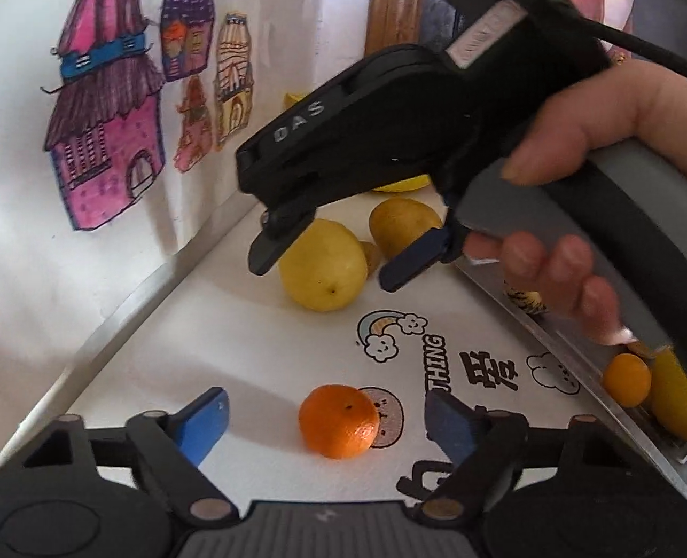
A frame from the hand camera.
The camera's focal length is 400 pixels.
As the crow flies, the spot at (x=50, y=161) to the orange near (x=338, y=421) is 15 cm.
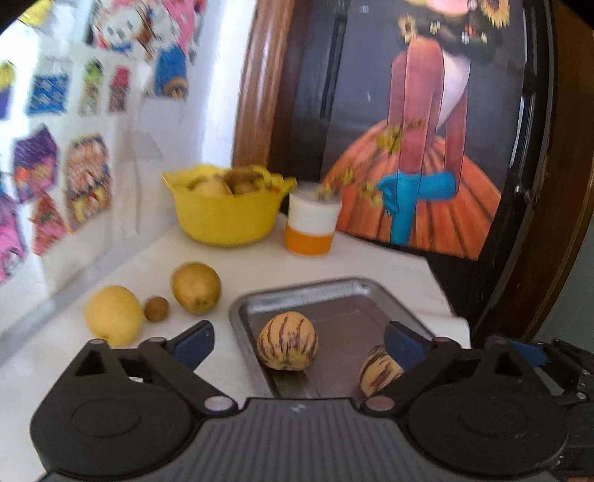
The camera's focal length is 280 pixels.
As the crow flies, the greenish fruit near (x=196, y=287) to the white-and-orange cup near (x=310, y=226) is 20 cm.
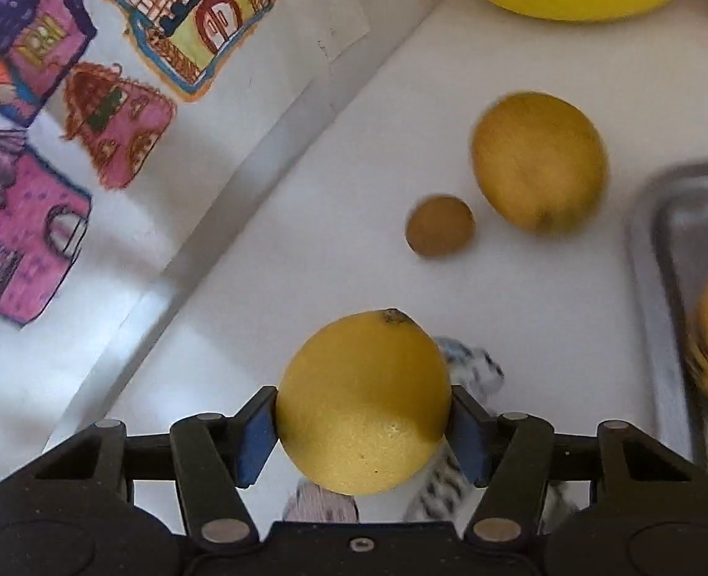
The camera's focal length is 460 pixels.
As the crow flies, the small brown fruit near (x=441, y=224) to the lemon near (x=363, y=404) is 9 cm.
